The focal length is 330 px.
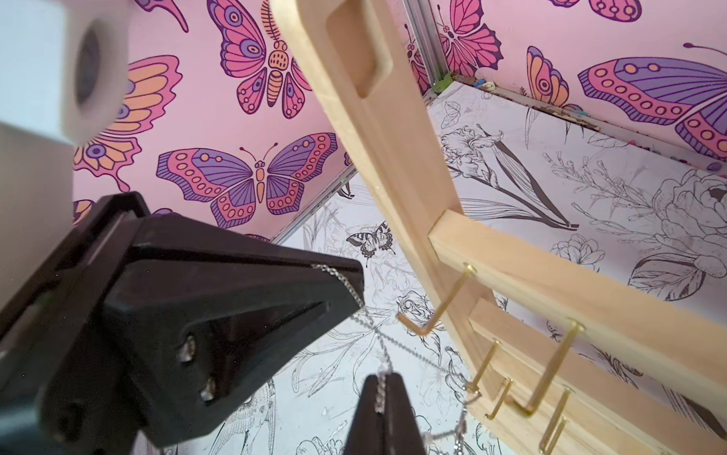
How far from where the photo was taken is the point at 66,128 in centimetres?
7.2

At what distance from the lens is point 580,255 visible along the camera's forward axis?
0.357 m

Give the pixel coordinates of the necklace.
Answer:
[409,351]

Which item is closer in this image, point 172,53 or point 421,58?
point 172,53

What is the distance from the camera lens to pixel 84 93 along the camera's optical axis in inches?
2.93

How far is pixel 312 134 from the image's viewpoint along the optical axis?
61.6 cm

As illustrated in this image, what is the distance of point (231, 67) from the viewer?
1.622 feet

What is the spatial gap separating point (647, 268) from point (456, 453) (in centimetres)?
25.5

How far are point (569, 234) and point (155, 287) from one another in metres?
0.407

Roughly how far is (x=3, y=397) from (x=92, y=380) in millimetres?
15

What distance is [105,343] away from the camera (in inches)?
3.48

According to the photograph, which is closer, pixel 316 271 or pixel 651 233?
pixel 316 271

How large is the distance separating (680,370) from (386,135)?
3.89 inches

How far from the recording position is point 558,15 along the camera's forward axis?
1.282ft

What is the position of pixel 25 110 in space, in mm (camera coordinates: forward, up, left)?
(68, 22, 67)

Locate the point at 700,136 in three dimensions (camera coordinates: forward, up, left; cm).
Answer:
(35.0, 9.7, -38.5)

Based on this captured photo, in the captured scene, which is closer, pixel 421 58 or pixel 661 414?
pixel 661 414

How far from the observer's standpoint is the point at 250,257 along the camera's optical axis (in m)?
0.113
